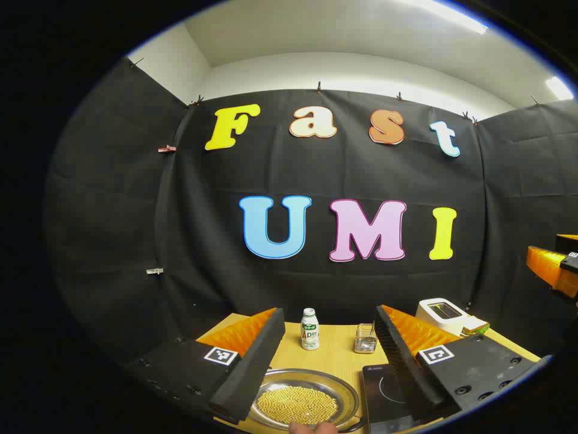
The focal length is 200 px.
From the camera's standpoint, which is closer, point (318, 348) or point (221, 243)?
point (318, 348)

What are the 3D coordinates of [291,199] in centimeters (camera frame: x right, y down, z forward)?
(0.8, -8.5, 84.0)

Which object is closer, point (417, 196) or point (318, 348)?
point (318, 348)

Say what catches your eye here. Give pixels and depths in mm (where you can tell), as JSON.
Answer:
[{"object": "pot", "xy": [307, 402]}, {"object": "wooden table", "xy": [335, 355], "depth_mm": 481}, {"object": "bottle", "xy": [309, 330], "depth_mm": 533}, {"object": "induction cooktop", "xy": [386, 389]}, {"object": "small glass", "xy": [365, 339]}]

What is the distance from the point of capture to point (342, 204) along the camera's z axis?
801mm

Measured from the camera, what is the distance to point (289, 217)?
0.84 meters

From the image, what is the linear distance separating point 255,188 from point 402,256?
2.474ft

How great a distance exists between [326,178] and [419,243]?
54.8 cm

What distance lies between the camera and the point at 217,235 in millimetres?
881

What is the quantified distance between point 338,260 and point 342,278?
0.331 ft

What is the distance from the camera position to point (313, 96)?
87.0 cm

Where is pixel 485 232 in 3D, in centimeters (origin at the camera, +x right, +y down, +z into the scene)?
(107.6, 9.2, 64.8)

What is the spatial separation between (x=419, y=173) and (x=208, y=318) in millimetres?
1390

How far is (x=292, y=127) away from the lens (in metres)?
0.87

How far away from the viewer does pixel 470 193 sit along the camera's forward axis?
0.68 metres

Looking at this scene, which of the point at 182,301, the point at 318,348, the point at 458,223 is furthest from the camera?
the point at 182,301

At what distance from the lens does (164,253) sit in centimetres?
87.2

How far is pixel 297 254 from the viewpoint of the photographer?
2.697 ft
